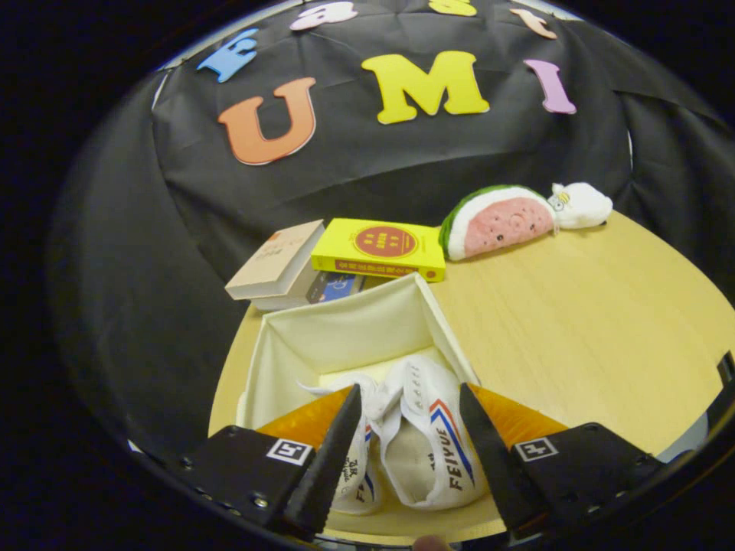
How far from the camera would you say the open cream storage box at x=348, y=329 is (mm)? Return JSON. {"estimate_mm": 292}
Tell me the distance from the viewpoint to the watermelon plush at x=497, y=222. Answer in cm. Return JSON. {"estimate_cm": 44.3}
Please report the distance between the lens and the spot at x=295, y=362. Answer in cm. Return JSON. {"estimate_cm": 30.6}
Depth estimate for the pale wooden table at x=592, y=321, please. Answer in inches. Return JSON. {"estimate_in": 10.0}
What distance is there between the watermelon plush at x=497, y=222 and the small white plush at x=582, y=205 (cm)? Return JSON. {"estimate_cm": 26.2}
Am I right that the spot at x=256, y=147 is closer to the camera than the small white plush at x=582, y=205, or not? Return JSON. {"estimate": false}
